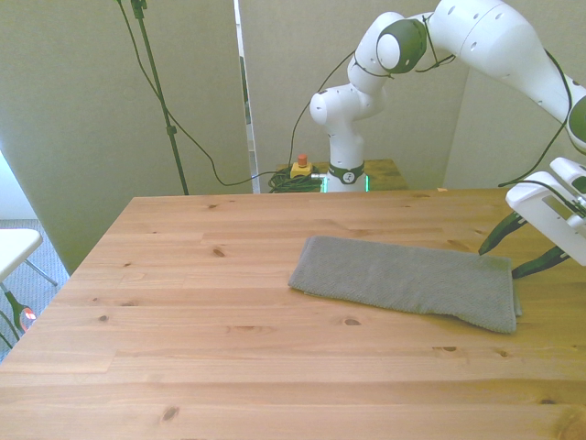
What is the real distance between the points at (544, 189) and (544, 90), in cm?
23.8
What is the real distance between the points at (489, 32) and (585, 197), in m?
0.323
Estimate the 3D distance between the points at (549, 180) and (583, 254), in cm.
16.4
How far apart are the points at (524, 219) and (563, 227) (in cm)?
6.0
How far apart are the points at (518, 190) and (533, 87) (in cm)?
23.6
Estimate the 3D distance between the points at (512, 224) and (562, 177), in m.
0.105
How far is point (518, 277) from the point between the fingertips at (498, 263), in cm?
4.3
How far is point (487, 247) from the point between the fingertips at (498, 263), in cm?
5.2
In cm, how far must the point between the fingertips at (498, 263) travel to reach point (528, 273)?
5.2
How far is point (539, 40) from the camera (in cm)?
63.1
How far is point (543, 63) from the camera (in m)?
0.655
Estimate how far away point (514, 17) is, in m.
0.616
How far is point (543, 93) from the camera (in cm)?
67.7
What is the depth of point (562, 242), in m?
0.609
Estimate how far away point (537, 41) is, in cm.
62.8
